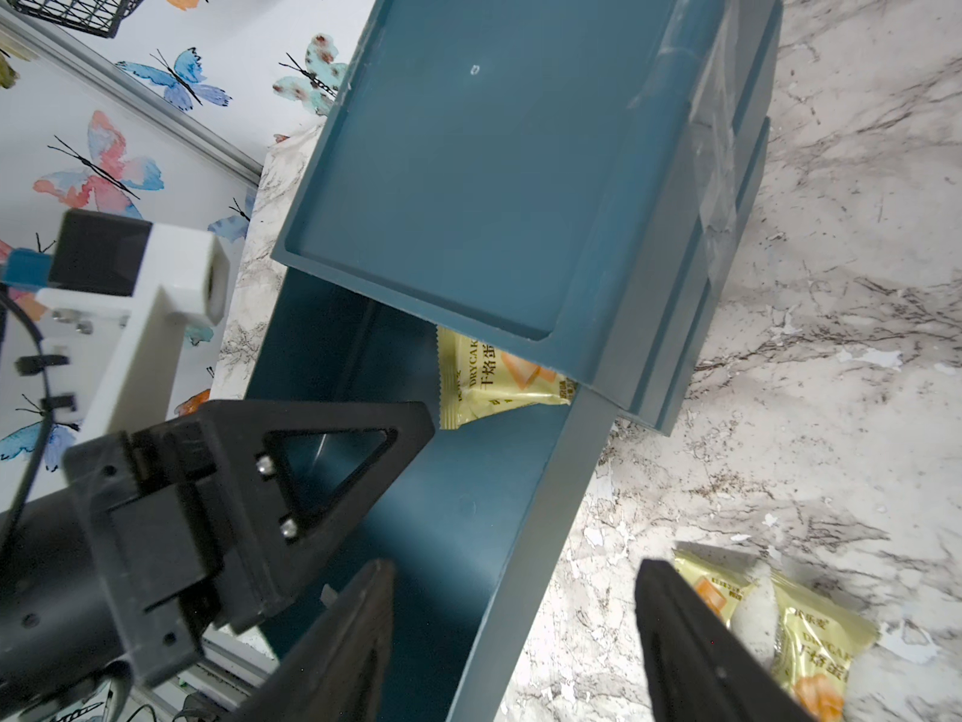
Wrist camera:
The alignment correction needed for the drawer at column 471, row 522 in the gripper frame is 1.8 centimetres left and 7.2 centimetres down.
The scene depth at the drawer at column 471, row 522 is 20.4 centimetres.
